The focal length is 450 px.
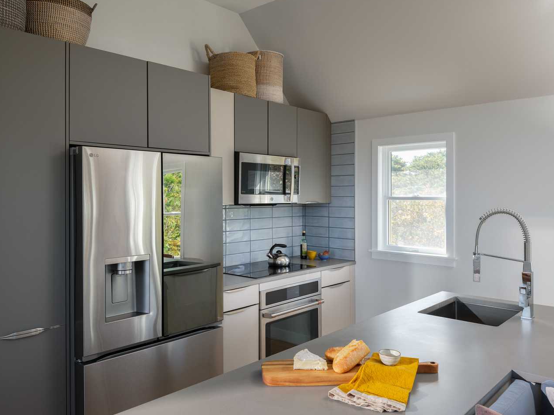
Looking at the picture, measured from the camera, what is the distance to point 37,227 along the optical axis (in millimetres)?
2018

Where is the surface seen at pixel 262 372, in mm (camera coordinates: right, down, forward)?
(-48, 541, 1479)

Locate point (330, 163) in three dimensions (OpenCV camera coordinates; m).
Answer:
(0.50, -0.41, 4.23)

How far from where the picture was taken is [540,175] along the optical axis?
3094 millimetres

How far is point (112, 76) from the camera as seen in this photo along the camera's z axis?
2.28m

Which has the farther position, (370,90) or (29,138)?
(370,90)

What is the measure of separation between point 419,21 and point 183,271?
2.20 meters

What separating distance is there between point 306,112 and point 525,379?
283cm

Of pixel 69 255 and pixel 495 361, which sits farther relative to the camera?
pixel 69 255

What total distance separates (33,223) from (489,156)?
9.76 feet

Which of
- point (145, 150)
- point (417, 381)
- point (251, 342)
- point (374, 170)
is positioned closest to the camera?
point (417, 381)

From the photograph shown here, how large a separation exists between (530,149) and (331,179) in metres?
1.67

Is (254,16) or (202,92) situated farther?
(254,16)

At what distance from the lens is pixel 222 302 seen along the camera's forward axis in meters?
2.73

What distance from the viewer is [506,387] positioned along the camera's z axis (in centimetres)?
147

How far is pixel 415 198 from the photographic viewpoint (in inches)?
148

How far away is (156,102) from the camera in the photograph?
249 centimetres

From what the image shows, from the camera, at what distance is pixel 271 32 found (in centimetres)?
364

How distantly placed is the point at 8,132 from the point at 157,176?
0.69 meters

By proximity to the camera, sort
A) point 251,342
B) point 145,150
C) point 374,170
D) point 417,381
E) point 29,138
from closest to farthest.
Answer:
1. point 417,381
2. point 29,138
3. point 145,150
4. point 251,342
5. point 374,170

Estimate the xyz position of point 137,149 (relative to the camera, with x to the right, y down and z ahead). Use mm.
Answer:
(-740, -310, 2400)

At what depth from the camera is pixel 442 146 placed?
141 inches

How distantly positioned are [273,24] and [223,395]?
300 cm
